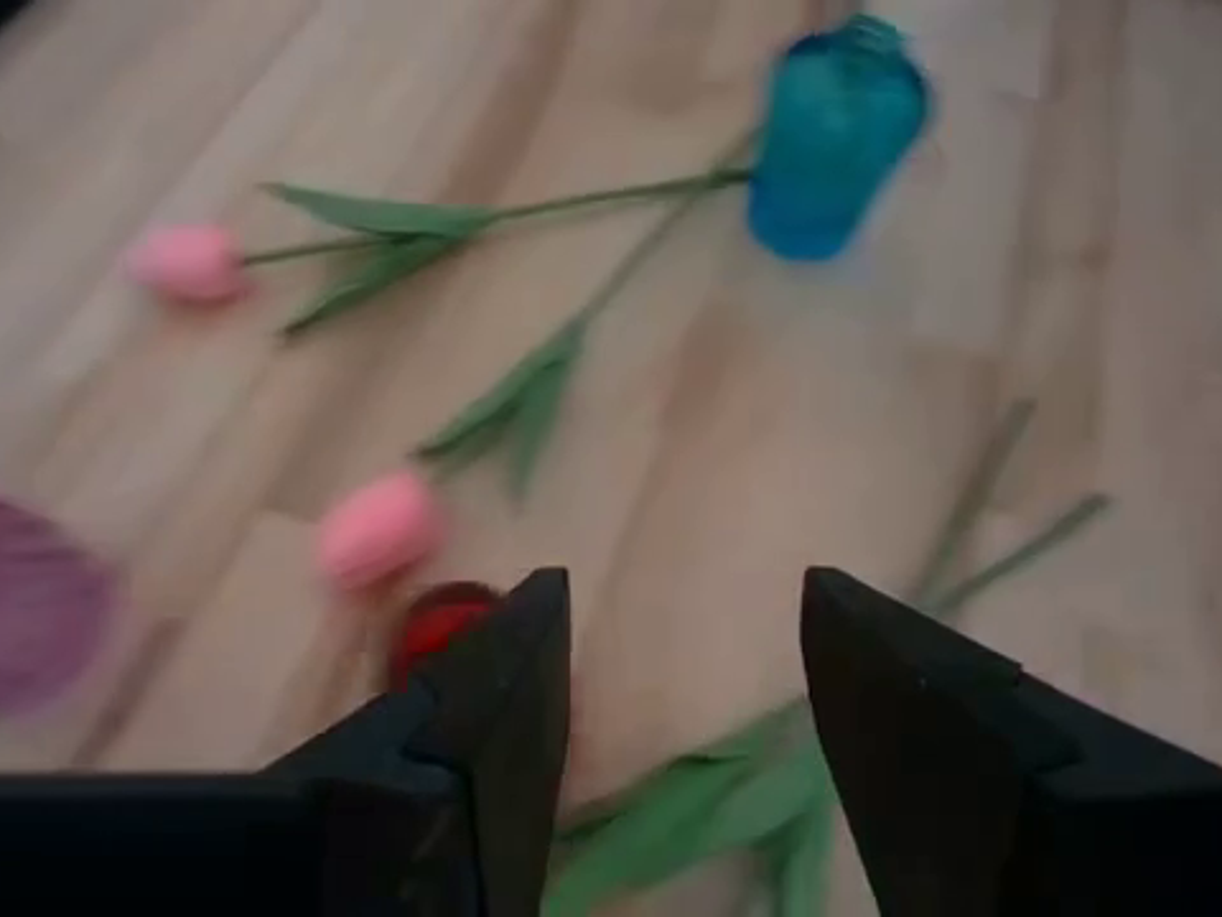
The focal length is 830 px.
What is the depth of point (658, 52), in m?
0.454
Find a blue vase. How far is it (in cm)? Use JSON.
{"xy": [846, 118], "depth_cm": 32.5}
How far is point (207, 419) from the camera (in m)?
0.334
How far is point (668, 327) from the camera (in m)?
0.374
